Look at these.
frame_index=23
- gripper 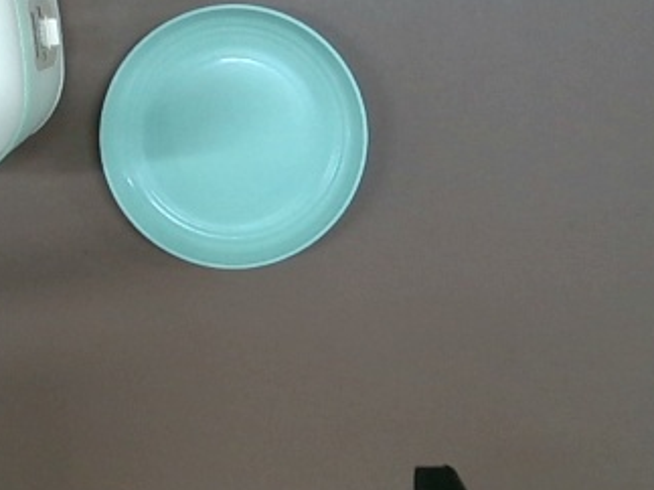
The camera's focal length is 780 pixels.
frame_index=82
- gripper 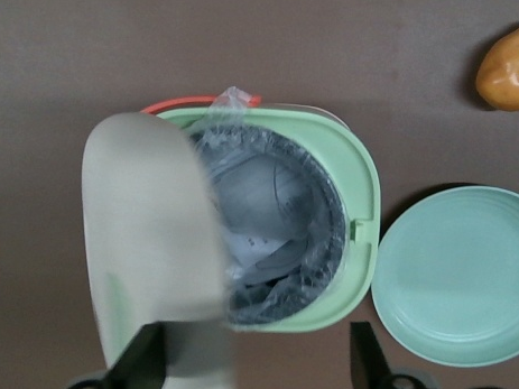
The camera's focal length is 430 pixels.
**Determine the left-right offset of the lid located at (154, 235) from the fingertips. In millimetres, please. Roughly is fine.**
My estimate is 37 millimeters left.

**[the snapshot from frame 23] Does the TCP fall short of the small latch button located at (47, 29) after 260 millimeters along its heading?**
yes

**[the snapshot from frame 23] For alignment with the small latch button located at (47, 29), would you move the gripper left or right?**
My answer: left.

